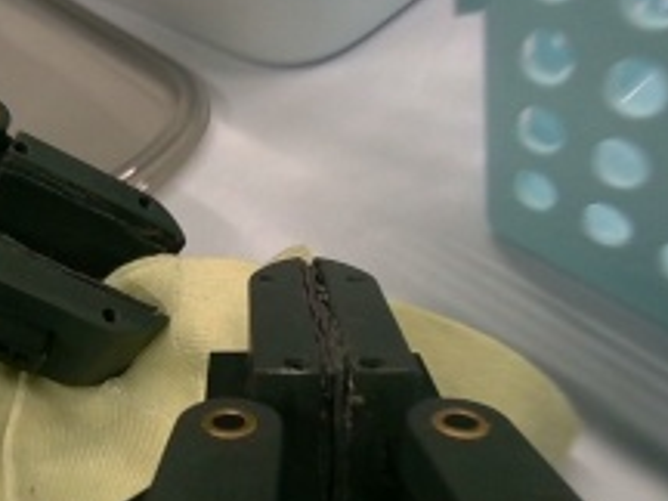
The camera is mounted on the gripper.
### I need to know which of the surface at [273, 196] and the surface at [131, 78] is farther from the camera. Reply in plain English.
The surface at [131, 78] is further.

### Please determine how far apart the surface at [131, 78] and the surface at [255, 282] are. Round it. Reply in plain English.
~6 inches

### 10 inches: is the surface at [400, 54] farther than that from the camera? (Y/N)
N

